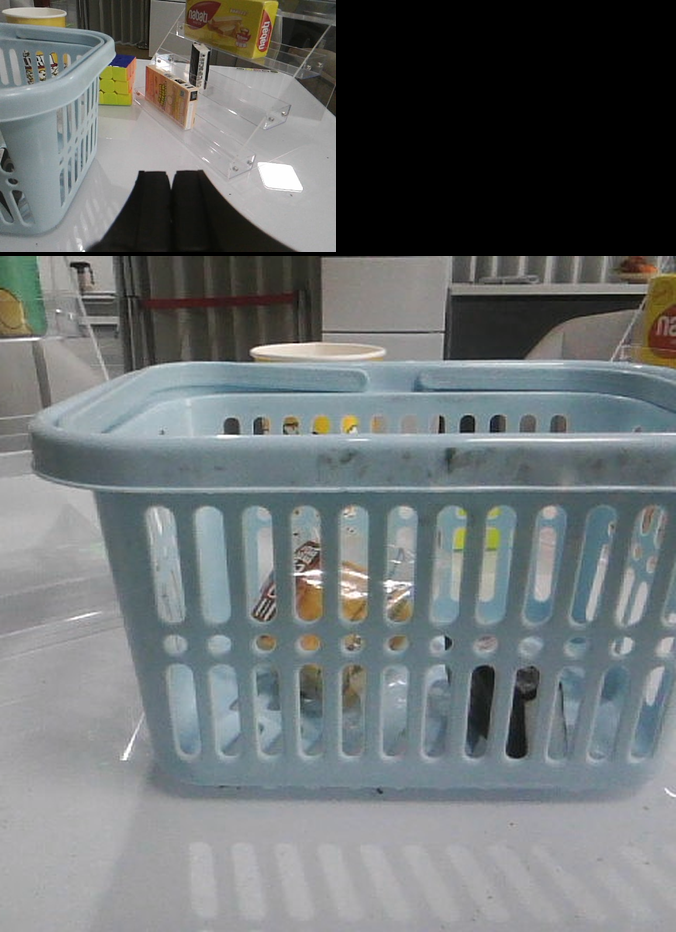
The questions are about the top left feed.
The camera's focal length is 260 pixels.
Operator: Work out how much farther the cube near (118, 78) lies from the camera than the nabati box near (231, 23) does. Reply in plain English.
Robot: Roughly 0.084 metres farther from the camera.
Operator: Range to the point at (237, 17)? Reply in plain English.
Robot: Somewhere near 0.438 metres.
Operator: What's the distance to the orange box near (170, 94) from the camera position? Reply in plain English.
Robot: 0.496 metres or so.
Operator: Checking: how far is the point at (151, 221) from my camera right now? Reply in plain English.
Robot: About 0.080 metres from the camera.
